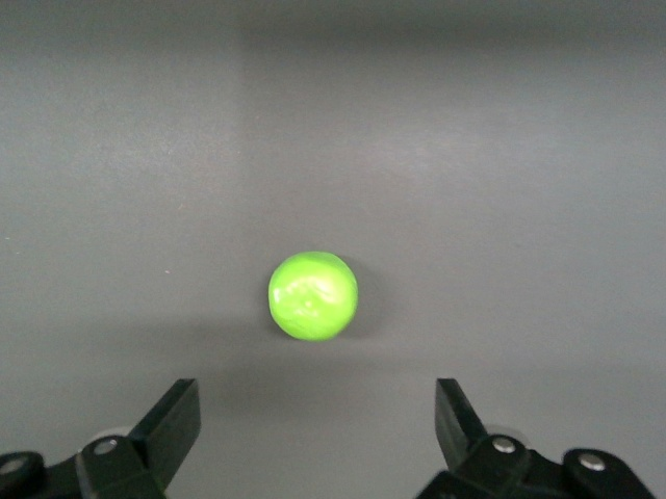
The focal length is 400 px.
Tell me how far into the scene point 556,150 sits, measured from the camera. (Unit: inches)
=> 14.6 inches.
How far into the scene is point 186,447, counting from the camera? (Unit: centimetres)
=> 14.1 centimetres.
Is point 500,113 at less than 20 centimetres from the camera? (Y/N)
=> N.
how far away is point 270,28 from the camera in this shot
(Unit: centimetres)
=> 37.4 centimetres.
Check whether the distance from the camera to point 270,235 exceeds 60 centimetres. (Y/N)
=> N.
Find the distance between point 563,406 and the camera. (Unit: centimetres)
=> 39.0 centimetres.
